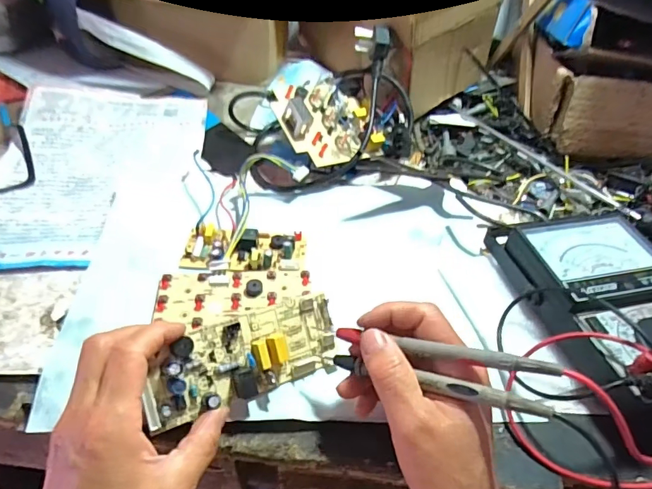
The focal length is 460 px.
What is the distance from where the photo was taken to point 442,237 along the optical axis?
17.54 inches

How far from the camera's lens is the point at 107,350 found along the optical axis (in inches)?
10.17

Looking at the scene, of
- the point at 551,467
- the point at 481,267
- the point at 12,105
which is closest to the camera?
the point at 551,467

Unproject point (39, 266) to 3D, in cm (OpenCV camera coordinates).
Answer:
(-24.7, 1.9, 39.5)

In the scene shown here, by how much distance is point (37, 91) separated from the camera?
0.543m

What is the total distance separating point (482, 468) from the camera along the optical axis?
24.2cm

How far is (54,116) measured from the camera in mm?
533

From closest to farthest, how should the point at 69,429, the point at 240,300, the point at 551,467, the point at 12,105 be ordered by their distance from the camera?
the point at 69,429
the point at 551,467
the point at 240,300
the point at 12,105

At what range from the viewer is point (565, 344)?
34.3 cm

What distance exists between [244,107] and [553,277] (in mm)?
422

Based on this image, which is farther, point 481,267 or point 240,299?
point 481,267

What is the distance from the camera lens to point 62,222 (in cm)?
44.4

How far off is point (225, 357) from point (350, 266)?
0.491 feet

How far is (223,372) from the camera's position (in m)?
0.304

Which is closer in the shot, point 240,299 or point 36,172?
point 240,299

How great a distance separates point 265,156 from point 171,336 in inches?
9.09

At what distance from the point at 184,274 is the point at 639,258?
0.379 m

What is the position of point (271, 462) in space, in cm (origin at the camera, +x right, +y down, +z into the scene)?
(-3.6, 14.4, 30.3)

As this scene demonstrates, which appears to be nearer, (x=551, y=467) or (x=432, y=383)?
(x=432, y=383)

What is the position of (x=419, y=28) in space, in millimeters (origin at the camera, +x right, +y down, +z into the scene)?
(97, -224, 474)

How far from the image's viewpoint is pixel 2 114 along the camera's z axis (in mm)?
561

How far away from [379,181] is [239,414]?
0.296 m

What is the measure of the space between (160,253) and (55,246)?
96 millimetres
